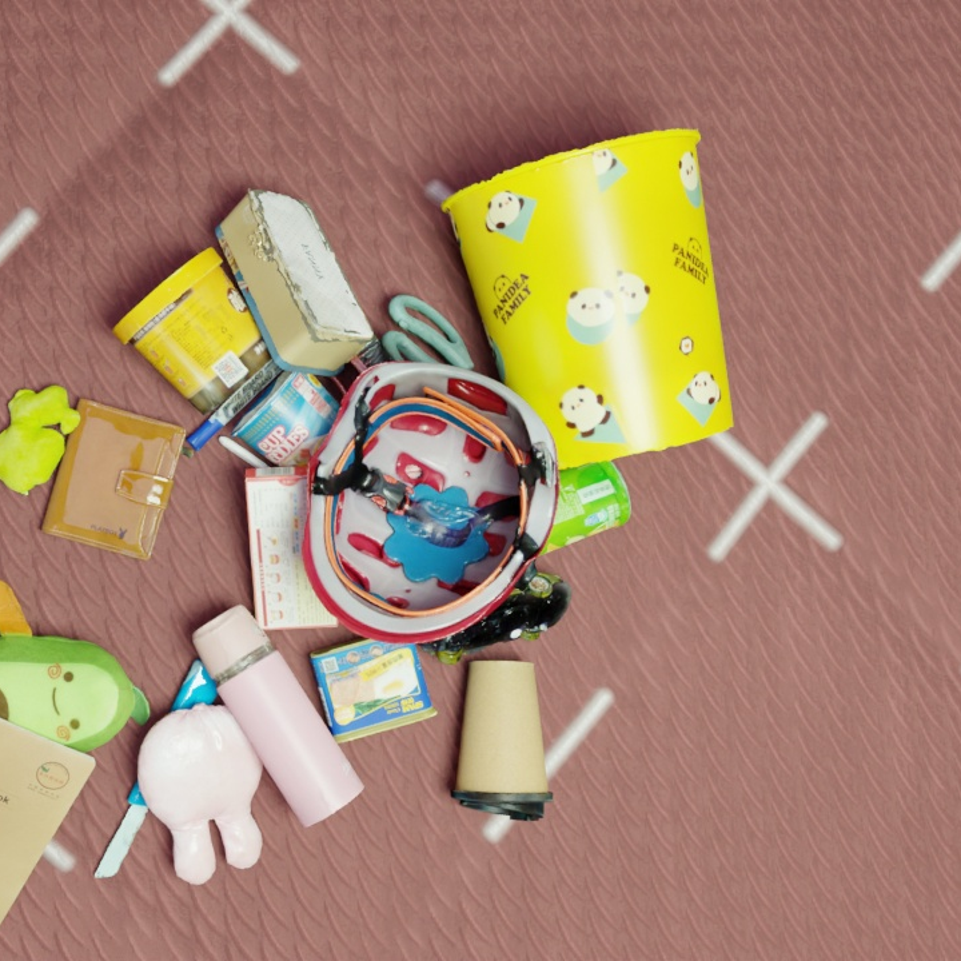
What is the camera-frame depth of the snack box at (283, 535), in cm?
111.2
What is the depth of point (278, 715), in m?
1.067
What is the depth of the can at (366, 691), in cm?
113.2
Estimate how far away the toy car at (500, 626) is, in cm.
113.5
